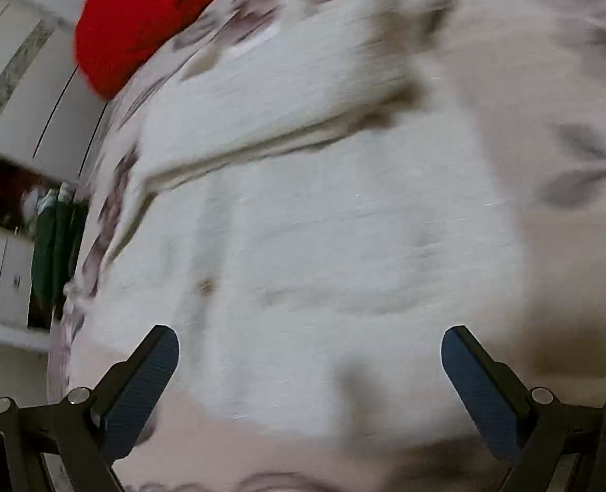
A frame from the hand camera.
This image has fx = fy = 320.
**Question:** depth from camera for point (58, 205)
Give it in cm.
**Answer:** Roughly 59.9 centimetres.

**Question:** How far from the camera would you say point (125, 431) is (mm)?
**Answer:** Roughly 68 millimetres.

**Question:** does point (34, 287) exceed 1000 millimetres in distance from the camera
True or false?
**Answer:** False.

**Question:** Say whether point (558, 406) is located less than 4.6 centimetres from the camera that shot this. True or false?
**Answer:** False.

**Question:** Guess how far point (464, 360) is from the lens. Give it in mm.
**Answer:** Roughly 92 millimetres.

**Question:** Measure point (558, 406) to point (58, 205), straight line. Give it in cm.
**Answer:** Roughly 85.6 centimetres.

